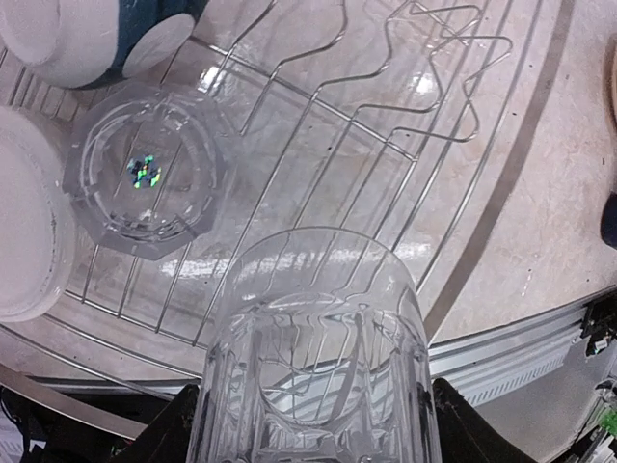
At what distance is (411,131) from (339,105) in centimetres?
6.4

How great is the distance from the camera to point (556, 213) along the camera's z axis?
333mm

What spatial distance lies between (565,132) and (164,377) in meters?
0.490

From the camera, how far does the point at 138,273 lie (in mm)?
233

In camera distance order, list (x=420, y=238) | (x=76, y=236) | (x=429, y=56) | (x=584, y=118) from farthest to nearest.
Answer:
(x=584, y=118), (x=420, y=238), (x=429, y=56), (x=76, y=236)

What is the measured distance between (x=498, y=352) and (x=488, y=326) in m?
0.057

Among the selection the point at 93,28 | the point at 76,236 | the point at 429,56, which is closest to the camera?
the point at 93,28

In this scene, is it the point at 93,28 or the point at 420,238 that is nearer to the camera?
the point at 93,28

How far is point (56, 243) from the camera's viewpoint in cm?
11.2

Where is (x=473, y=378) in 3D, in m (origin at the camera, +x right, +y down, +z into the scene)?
(0.206, 0.184, 0.367)

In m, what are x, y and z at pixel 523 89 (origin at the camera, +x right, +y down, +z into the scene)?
(0.213, -0.143, 0.274)

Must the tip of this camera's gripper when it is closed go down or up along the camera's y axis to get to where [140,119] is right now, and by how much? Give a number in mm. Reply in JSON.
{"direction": "up", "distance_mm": 92}

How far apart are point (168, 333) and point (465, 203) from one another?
28.1 cm

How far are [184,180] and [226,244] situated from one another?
129 millimetres

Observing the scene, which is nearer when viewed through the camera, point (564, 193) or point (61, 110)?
point (61, 110)

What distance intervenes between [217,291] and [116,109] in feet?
0.566

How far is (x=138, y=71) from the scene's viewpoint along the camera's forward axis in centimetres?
13.3

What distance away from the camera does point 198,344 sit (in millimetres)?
262

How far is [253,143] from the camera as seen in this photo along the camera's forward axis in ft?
0.752

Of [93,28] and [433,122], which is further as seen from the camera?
[433,122]

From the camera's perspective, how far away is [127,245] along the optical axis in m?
0.117

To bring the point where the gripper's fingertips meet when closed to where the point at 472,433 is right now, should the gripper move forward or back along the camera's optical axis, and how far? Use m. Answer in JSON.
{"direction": "back", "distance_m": 0.033}

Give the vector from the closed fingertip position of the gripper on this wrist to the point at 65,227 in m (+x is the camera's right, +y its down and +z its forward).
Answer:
(-0.099, -0.053, 0.018)

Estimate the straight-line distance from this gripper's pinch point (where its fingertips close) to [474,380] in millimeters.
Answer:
370

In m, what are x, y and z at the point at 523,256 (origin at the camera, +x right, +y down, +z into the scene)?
(0.240, 0.027, 0.333)

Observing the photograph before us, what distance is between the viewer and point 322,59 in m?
0.224

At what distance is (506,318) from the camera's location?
1.165 feet
